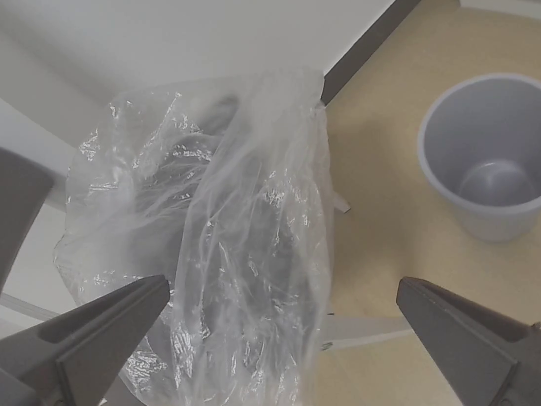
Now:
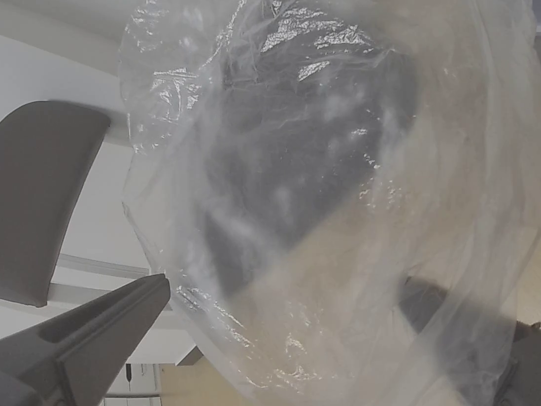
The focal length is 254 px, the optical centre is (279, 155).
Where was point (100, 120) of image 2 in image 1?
[44, 181]
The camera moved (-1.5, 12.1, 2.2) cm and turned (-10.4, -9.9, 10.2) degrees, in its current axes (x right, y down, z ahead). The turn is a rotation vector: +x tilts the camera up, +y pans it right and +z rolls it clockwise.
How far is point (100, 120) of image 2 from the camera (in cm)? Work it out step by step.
Same point in image 1: (44, 181)
Lens distortion: too large to triangulate
Estimated depth ~ 44.1 cm
